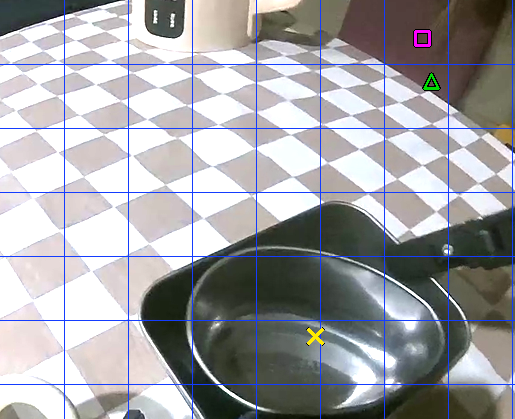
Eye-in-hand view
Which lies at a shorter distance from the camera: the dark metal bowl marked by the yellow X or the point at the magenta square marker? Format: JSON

{"estimate": "dark metal bowl marked by the yellow X"}

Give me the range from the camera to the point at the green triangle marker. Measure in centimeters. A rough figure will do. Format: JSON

{"estimate_cm": 208}

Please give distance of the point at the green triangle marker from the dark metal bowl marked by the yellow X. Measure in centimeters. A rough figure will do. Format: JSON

{"estimate_cm": 219}

